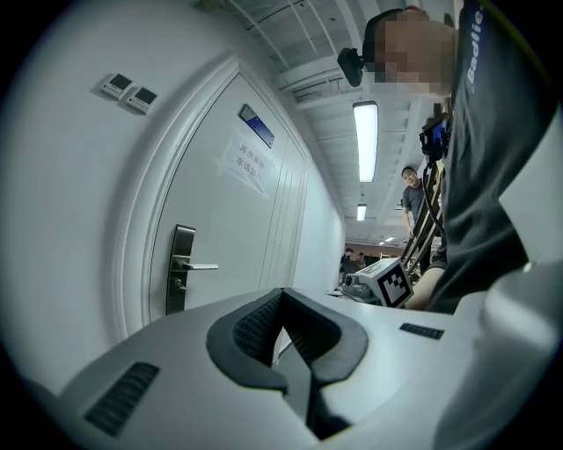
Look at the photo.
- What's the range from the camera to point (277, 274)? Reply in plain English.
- From the lens, point (277, 274) is about 928 millimeters away.
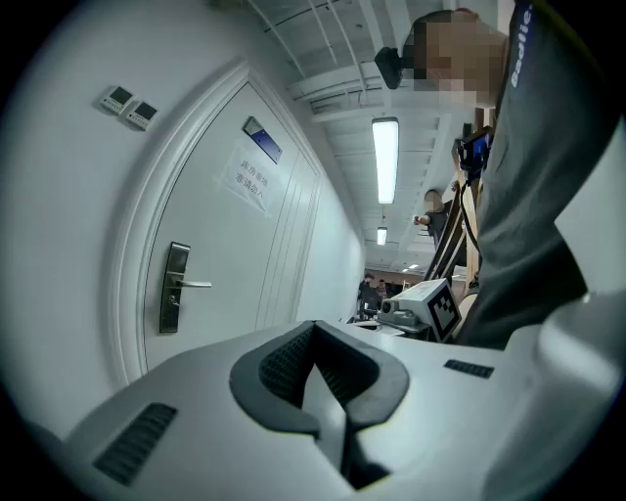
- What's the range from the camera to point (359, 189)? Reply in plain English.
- From the lens, point (359, 189) is about 2183 millimeters away.
